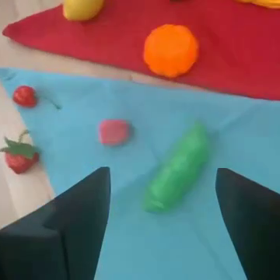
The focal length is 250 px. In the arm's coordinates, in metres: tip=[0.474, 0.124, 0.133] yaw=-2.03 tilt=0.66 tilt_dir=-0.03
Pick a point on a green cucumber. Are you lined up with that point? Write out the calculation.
Green cucumber: pixel (180, 168)
Spot straight below the gripper: (199, 189)
Offset right in the image ≈ -0.013 m
Offset up in the image ≈ 0.018 m
Image right, in the arm's axes = (cos(yaw), sin(yaw)) = (cos(-2.03), sin(-2.03)) = (-0.443, -0.896)
Image up, in the arm's axes = (-sin(yaw), cos(yaw)) = (0.896, -0.443)
Move = offset right · image right + offset up · image up = -0.013 · (-0.443, -0.896) + 0.018 · (0.896, -0.443) = (0.022, 0.004) m
Goal = tip + move = (0.474, 0.124) + (0.022, 0.004) = (0.496, 0.128) m
Distance to move = √(0.022² + 0.004²) = 0.022 m
Lined up (within 0.02 m)? 0.022 ≥ 0.02, so no
